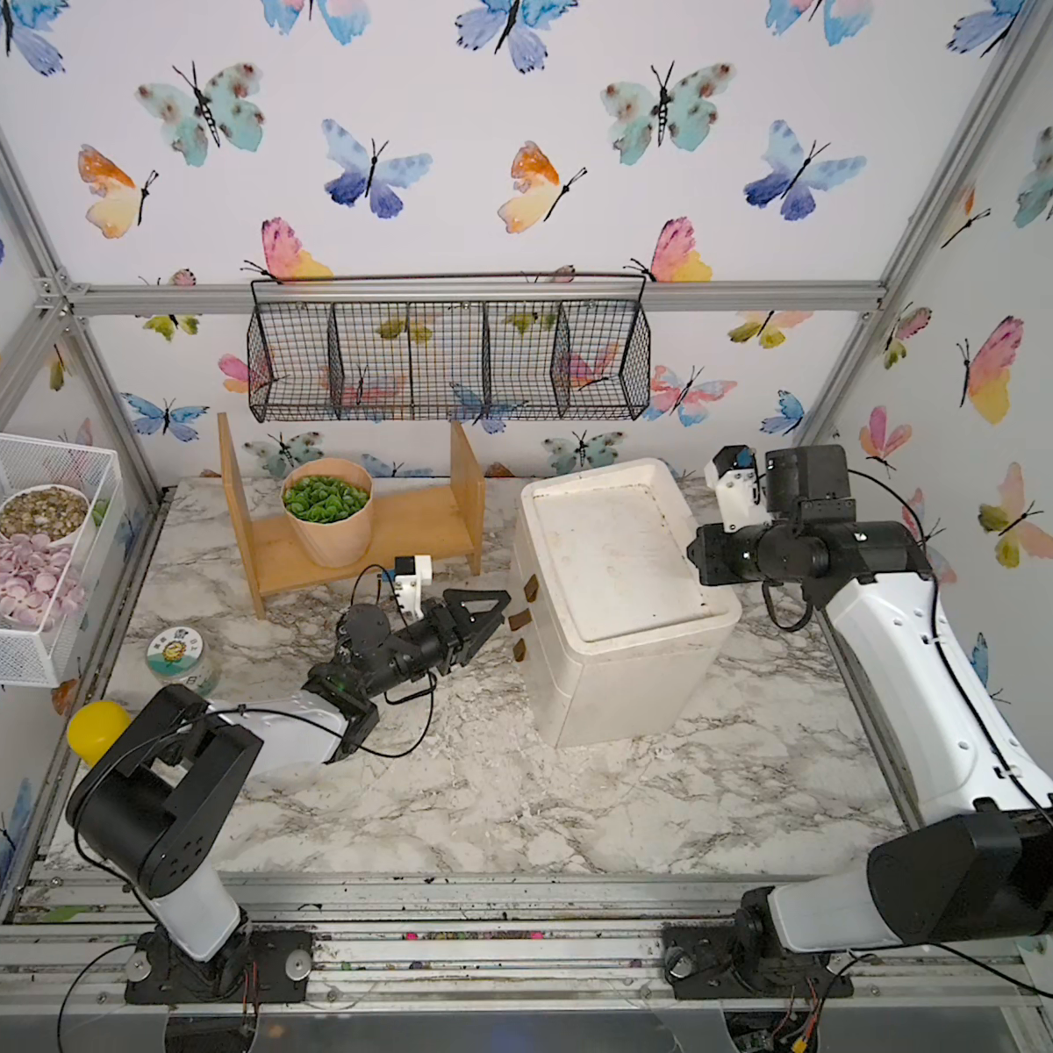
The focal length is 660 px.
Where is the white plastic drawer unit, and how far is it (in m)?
(625, 645), 0.731 m
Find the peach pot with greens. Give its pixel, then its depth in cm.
(328, 502), 93.8 cm
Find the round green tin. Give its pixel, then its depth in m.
(174, 652), 0.921 m
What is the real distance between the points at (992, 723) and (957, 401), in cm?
58.2
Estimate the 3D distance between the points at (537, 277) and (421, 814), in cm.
77.2
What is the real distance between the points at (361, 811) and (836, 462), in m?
0.680
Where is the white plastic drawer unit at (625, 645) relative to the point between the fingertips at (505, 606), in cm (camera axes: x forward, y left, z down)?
-7.4, -12.4, 3.7
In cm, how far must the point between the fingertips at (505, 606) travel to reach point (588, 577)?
10.7
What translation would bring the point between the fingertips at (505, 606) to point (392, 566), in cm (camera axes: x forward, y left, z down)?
0.5, 13.8, -4.9
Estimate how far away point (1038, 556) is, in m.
0.727
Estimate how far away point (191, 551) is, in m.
1.147
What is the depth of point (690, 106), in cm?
79.6
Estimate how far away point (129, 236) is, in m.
0.904
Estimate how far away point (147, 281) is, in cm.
95.5
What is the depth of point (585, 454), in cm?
124.0
